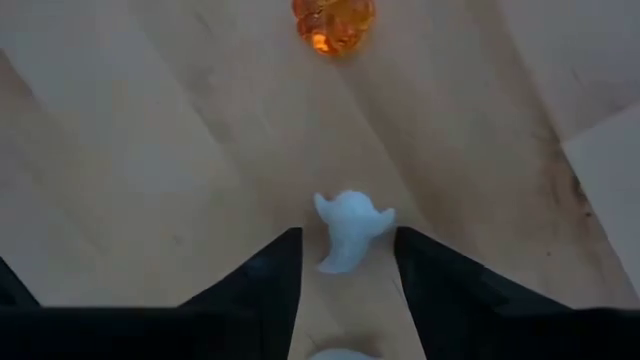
[request] With a reach of 10 cm from the fingertips, would the gripper be unable to touch the orange pumpkin without moving the arm? Answer yes or no.
[reply] No
[request] Which way, up or down in the image, would the white ghost have to slide to end up at the orange pumpkin?
[reply] up
